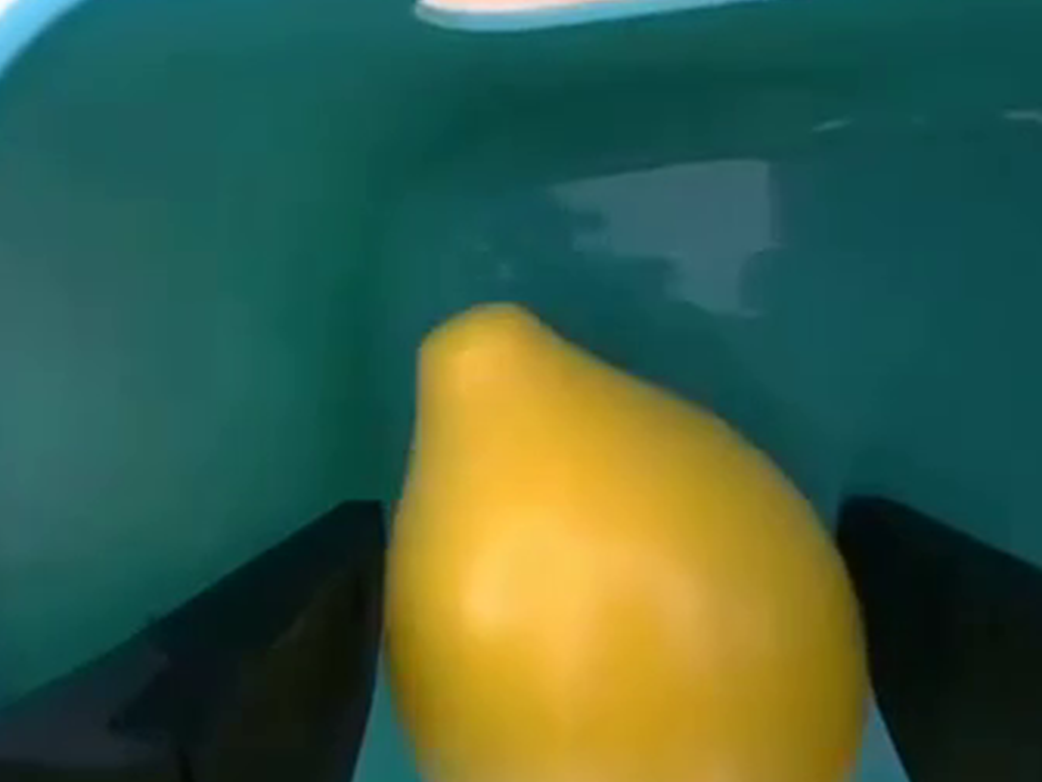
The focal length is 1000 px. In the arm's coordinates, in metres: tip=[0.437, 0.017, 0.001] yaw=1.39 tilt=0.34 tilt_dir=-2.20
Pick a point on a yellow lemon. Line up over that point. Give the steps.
Yellow lemon: pixel (627, 628)
Where the gripper would land: (617, 536)
Error right in the picture: about 0.007 m
Error up in the picture: about 0.004 m
Picture right, in the arm's axes = (cos(yaw), sin(yaw)) = (cos(1.39), sin(1.39)) = (0.180, 0.984)
Picture up, in the arm's axes = (-sin(yaw), cos(yaw)) = (-0.984, 0.180)
Move = error right * picture right + error up * picture up = 0.007 * (0.180, 0.984) + 0.004 * (-0.984, 0.180) = (-0.003, 0.008) m
Target = tip + move = (0.437, 0.017) + (-0.003, 0.008) = (0.434, 0.025) m
Distance to move = sqrt((-0.003)^2 + 0.008^2) = 0.009 m
Lined up to begin with (within 0.02 m)? 0.009 < 0.02, so yes
